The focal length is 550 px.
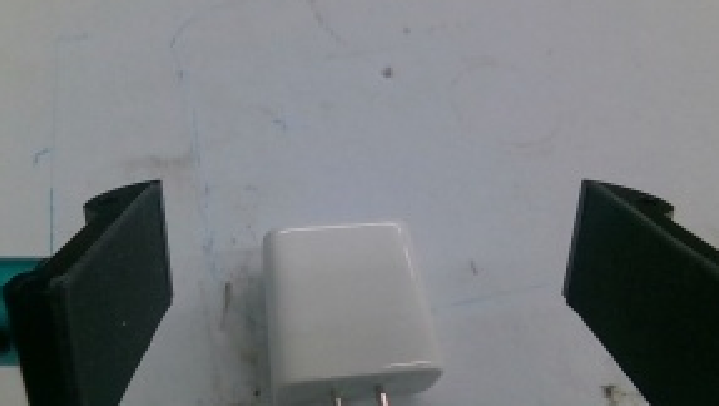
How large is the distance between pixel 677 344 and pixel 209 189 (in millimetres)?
163

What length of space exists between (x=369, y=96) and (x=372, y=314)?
4.68 inches

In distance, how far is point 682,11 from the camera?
30.9cm

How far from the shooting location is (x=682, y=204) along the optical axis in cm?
22.9

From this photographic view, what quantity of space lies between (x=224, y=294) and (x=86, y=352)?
0.370 ft

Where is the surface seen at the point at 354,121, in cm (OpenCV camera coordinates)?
(-0.3, -3.5, 23.4)

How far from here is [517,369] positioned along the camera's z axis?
18.0 cm

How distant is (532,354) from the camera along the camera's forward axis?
0.183 meters

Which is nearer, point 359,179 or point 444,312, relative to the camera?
point 444,312

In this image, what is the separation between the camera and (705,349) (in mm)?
75

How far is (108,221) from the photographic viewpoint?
0.081 metres

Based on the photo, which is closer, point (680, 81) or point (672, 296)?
point (672, 296)

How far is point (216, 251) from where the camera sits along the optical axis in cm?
19.0

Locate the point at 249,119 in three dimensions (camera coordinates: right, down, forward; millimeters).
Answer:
(-47, -35, 227)

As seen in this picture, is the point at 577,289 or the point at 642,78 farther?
the point at 642,78

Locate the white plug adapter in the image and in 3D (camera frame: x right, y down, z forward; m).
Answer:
(354, 312), at (-0.002, 0.031, 0.154)

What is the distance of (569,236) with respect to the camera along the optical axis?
213 mm

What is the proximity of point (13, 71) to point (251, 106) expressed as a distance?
0.348ft
